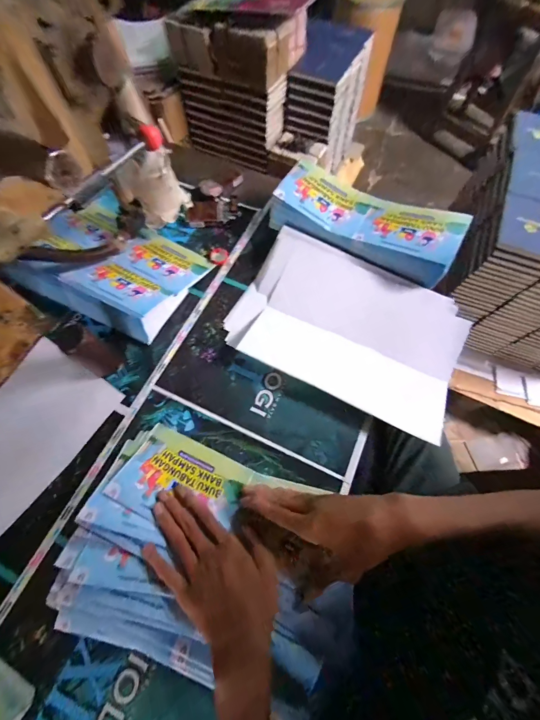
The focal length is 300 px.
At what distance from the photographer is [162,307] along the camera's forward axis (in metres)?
0.456

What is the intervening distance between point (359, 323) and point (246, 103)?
1241 mm

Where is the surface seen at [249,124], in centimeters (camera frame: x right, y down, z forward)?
(-8.9, -101.9, 128.0)

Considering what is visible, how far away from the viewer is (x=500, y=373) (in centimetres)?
111.6

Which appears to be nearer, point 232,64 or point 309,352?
point 309,352

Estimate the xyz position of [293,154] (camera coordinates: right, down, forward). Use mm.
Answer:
(109, -957, 1374)

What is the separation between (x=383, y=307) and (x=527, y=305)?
0.744 metres

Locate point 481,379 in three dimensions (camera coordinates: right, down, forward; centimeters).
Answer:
(80.2, 7.2, 111.8)

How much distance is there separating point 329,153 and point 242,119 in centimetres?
49.9

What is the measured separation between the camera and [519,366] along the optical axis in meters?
1.185

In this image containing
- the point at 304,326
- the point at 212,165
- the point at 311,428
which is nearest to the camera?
the point at 311,428

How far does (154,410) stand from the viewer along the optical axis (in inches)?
17.08

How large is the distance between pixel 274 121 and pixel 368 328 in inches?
48.67

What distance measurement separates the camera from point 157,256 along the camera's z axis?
1.699 feet

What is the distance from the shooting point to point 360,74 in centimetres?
131.8

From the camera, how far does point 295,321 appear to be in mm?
491

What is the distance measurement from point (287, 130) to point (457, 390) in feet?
4.318

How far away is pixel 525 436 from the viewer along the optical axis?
1.122 meters

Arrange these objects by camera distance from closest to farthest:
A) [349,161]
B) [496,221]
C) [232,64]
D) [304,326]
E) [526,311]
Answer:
[304,326] < [496,221] < [526,311] < [232,64] < [349,161]

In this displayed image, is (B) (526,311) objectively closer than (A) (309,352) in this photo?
No

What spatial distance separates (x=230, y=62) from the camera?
1139 millimetres

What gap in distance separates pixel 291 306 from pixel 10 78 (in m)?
0.402

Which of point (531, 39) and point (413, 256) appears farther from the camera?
point (531, 39)
